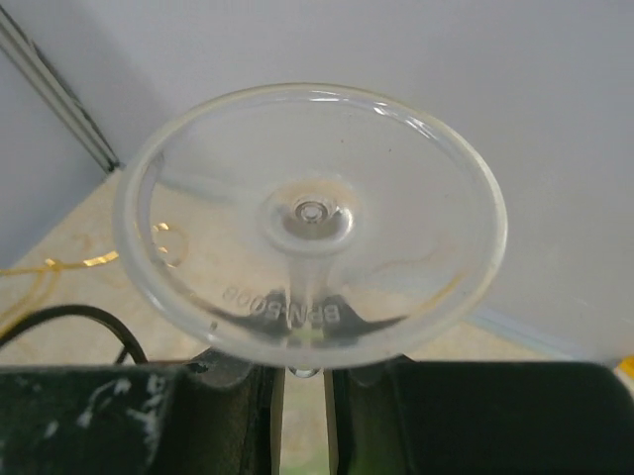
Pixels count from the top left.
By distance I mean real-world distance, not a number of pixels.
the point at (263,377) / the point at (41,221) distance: 84.8 cm
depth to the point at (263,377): 7.6 cm
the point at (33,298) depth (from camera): 61.3 cm
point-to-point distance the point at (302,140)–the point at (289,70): 26.1 cm
